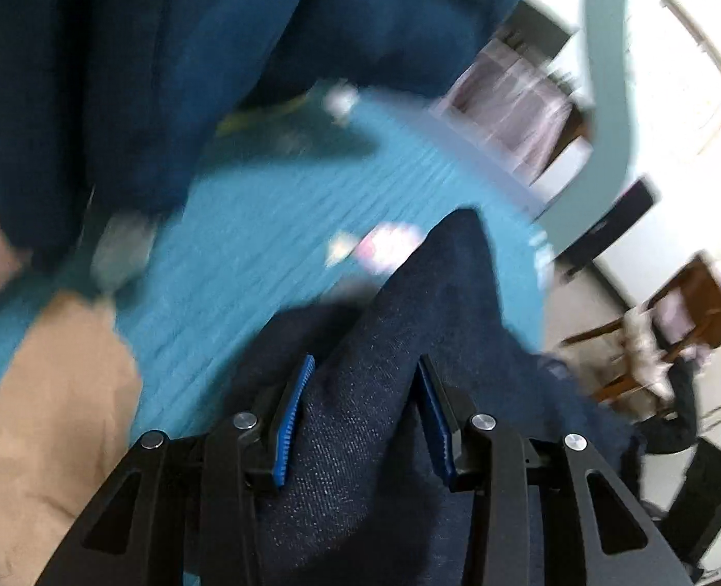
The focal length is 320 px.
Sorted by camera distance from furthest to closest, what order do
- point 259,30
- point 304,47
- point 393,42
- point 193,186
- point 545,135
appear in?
point 545,135 > point 193,186 > point 393,42 > point 304,47 > point 259,30

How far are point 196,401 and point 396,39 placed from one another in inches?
15.13

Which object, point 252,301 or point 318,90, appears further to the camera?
point 318,90

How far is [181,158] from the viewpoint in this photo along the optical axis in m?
0.132

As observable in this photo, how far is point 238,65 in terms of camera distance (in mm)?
128

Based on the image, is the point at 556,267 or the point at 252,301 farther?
the point at 556,267

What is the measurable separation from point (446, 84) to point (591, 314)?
6.157ft

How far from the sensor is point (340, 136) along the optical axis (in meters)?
0.473

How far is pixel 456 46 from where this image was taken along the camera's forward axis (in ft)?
0.976

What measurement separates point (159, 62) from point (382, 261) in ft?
0.996

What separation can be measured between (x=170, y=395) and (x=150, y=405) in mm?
19

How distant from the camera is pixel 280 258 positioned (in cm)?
30.6

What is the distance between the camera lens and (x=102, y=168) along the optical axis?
0.108 m

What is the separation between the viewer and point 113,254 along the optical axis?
225mm

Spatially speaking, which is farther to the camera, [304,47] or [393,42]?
[393,42]

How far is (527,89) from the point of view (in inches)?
20.47

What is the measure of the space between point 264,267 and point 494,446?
0.875 feet

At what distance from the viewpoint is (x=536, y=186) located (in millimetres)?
577

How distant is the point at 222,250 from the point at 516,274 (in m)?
0.426

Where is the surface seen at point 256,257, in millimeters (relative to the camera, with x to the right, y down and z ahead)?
(-100, -34, 295)

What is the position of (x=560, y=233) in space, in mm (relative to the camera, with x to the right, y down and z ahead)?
(442, -128, 595)

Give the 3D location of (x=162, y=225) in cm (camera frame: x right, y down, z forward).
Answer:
(-19.7, -6.5, 26.5)

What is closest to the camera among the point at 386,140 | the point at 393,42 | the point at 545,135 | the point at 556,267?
the point at 393,42
